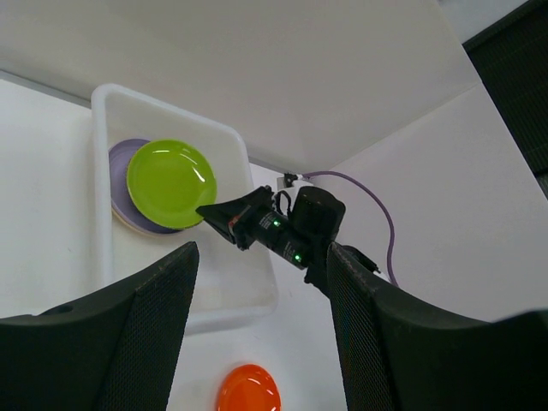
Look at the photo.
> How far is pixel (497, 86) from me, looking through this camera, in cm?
222cm
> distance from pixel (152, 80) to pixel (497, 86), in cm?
240cm
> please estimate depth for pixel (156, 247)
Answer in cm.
62cm
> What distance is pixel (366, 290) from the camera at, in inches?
4in
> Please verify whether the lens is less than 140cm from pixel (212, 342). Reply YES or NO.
YES
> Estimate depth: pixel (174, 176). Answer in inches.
25in
